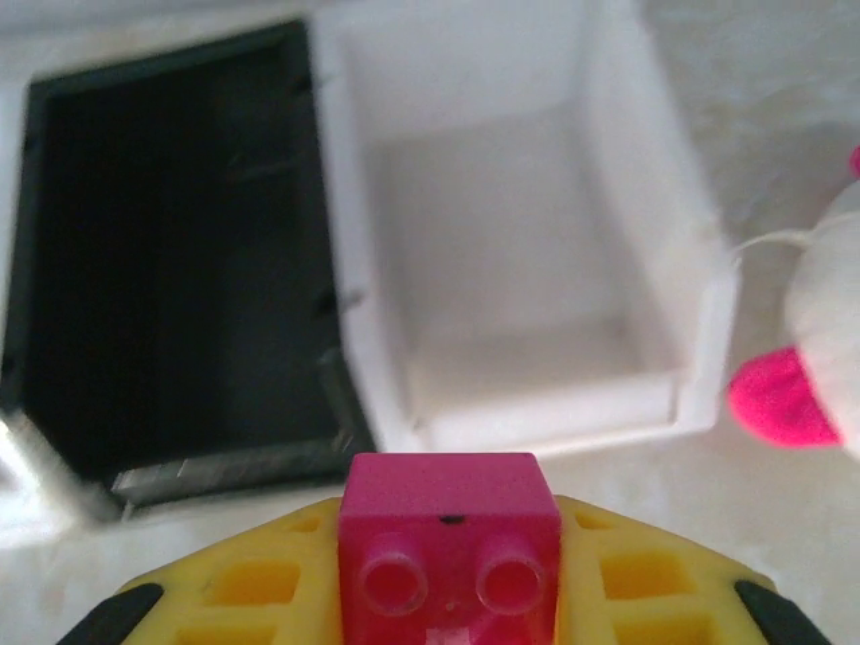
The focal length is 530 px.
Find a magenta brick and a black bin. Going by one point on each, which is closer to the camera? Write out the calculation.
Magenta brick: pixel (448, 504), depth ≈ 7.0 cm
Black bin: pixel (161, 242), depth ≈ 27.3 cm
Depths: 7.0 < 27.3
Closer: magenta brick
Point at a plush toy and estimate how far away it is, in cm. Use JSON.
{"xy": [823, 296], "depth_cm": 17.7}
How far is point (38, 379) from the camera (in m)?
0.18
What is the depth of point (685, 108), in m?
0.26
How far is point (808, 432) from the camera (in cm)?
18.5
